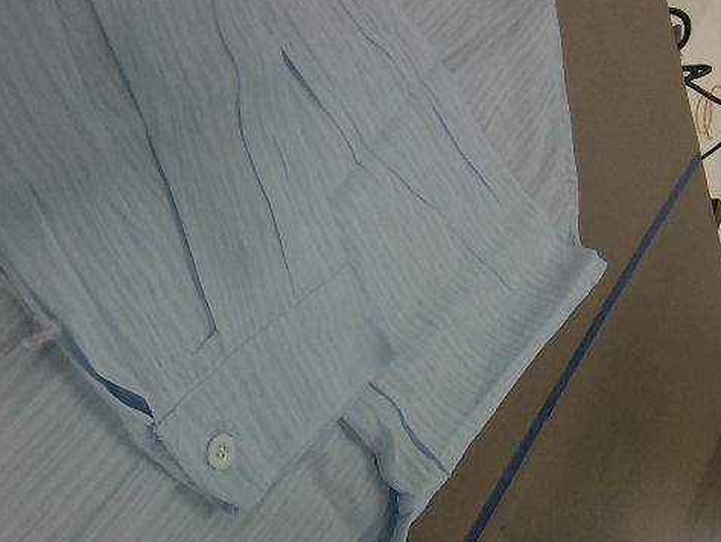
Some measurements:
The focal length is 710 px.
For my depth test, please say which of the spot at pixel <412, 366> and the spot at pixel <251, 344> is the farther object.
spot at pixel <412, 366>
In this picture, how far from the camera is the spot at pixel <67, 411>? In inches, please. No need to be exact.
9
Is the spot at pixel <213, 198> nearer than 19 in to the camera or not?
Yep.
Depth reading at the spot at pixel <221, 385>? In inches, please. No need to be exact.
10
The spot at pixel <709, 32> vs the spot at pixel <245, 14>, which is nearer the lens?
spot at pixel <245, 14>
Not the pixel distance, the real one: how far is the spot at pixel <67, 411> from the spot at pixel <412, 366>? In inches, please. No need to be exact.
6
